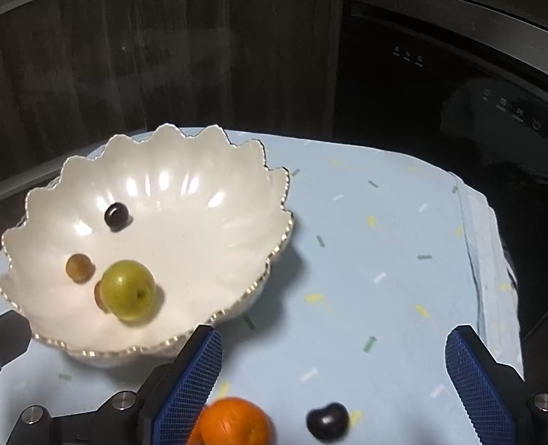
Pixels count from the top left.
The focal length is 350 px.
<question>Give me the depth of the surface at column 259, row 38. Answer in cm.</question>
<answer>I'd estimate 61.6 centimetres.</answer>
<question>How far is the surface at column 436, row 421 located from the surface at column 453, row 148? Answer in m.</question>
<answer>That's roughly 0.402 metres.</answer>
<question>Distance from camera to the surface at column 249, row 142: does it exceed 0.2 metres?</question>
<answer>yep</answer>
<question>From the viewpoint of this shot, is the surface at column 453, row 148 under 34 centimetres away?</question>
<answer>nope</answer>
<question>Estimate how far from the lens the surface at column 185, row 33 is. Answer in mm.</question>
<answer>The surface at column 185, row 33 sits about 556 millimetres away.</answer>
